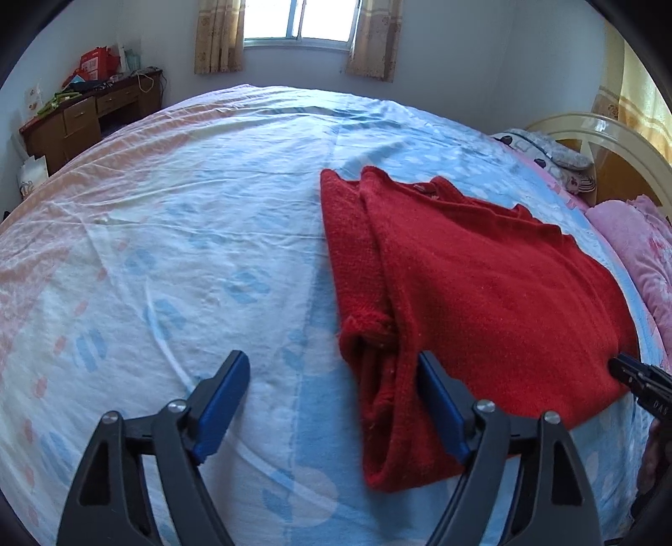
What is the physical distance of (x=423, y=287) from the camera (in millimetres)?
122

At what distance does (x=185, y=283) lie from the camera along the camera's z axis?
14.3 cm

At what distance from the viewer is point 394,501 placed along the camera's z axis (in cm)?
7.9

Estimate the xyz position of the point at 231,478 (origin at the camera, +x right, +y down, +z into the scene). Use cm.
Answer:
(-4.0, 8.0, 8.0)

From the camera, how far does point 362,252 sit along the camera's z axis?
0.137 meters

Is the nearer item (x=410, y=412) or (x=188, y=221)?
(x=410, y=412)

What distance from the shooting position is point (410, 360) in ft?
0.322

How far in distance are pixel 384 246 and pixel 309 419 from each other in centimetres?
9.4

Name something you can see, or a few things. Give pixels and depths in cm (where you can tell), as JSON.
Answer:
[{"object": "blue-and-white bedsheet", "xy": [189, 261], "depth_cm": 15.5}, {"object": "pink pillow", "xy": [639, 252]}, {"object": "red sweater", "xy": [483, 303], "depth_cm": 13.1}]

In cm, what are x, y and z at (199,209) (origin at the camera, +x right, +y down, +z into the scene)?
(-11.1, -6.6, 19.5)

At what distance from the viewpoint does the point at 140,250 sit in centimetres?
15.4

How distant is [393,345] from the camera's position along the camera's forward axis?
10.3cm

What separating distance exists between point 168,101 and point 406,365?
2.494 meters

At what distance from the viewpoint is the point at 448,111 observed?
5.060ft

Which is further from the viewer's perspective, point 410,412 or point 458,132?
point 458,132

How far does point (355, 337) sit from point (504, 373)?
8.3cm

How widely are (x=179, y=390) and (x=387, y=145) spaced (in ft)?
1.377

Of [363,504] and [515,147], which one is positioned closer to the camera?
[363,504]
